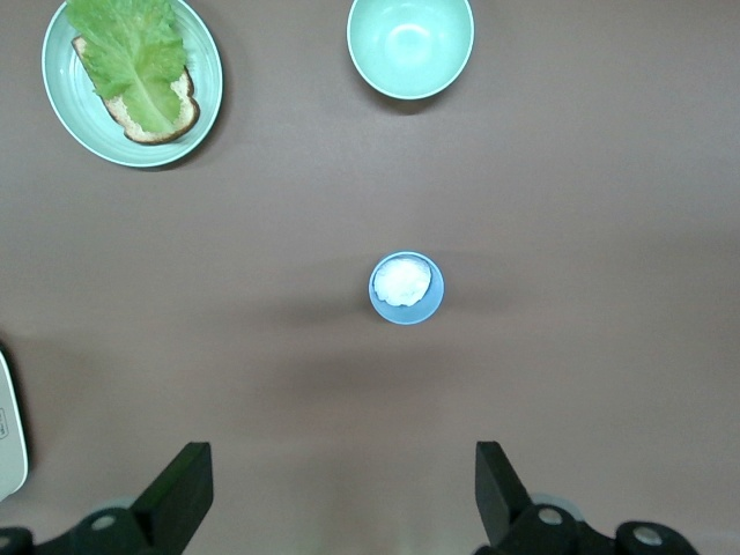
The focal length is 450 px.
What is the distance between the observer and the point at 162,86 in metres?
0.501

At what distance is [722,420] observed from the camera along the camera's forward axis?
24.49 inches

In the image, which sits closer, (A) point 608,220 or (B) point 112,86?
(B) point 112,86

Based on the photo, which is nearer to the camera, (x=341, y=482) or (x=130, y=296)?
(x=130, y=296)

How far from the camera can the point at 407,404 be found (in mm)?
607

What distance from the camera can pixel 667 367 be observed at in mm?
605

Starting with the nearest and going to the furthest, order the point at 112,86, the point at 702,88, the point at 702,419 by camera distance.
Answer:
the point at 112,86 → the point at 702,88 → the point at 702,419

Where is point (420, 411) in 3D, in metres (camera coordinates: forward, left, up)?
(0.609, -0.063, -0.175)

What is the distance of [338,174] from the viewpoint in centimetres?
54.8

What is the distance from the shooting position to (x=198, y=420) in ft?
1.983

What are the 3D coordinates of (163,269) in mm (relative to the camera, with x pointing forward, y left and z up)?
(565, 266, 16)

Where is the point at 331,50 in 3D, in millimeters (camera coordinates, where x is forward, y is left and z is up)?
(521, 50, 272)

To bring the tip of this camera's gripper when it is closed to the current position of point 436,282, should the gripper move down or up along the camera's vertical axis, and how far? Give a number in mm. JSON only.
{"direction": "up", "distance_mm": 62}

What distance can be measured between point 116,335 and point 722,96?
0.815 metres

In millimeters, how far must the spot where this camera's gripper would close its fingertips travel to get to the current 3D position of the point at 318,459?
495

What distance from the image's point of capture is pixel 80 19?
47.7 centimetres

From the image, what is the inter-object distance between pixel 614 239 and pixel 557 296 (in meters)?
0.101

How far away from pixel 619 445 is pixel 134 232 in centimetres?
71.0

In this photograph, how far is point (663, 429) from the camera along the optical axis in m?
0.623

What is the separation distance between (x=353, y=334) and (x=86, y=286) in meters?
0.346

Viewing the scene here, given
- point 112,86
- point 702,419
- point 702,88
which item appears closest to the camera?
point 112,86

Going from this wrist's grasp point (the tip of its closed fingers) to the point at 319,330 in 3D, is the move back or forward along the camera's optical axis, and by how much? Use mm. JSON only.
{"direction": "forward", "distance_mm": 420}

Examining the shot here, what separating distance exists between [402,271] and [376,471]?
28.7 cm

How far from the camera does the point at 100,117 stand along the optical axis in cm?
52.1

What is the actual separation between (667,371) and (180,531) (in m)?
0.664

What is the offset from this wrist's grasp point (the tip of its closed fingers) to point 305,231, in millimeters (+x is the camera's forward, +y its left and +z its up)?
(396, 74, 126)

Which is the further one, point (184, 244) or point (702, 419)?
point (702, 419)
